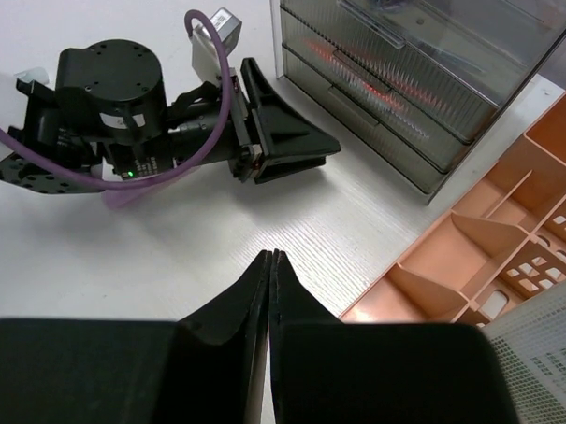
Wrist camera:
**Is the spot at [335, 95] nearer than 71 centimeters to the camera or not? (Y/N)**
Y.

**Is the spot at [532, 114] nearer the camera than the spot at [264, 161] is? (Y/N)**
N.

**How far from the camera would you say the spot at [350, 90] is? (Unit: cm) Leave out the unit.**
38.2

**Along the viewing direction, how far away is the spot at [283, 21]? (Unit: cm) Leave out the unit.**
39.5

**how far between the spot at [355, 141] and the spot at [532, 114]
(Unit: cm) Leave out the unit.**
22.3

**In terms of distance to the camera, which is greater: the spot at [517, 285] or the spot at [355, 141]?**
spot at [355, 141]

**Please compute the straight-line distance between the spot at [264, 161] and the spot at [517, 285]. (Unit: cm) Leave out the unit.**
27.2

